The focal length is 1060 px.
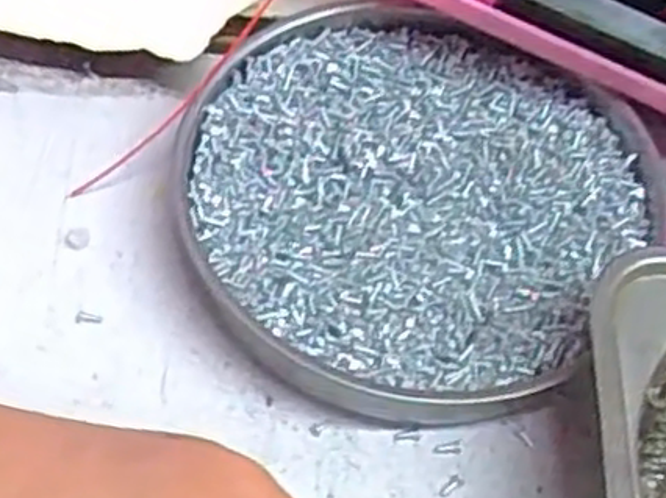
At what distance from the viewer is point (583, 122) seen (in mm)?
324

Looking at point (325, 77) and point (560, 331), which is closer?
point (560, 331)

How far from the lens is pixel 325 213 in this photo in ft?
1.01

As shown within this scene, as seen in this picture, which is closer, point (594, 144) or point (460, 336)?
point (460, 336)

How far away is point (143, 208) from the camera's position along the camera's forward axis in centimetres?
31.1

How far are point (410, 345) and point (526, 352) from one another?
30 mm

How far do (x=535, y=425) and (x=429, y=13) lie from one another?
134mm

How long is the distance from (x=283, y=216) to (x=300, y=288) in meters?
0.03

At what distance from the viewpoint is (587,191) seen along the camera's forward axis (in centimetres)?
31.0

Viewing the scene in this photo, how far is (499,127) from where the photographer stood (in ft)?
1.07

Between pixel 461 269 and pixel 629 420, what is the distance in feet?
0.23

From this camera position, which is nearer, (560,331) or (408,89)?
(560,331)

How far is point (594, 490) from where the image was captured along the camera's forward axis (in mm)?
277

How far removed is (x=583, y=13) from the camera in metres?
0.30

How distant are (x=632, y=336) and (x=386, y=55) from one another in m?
0.13

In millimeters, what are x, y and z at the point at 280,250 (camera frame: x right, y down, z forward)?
(-15, 0, 299)

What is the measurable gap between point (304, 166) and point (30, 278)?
0.278ft

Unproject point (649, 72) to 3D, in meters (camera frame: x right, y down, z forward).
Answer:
(0.090, -0.050, 0.307)

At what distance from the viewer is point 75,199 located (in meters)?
0.31

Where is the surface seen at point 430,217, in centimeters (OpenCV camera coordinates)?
(2.8, -0.9, 30.9)

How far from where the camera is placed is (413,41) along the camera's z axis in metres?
0.34
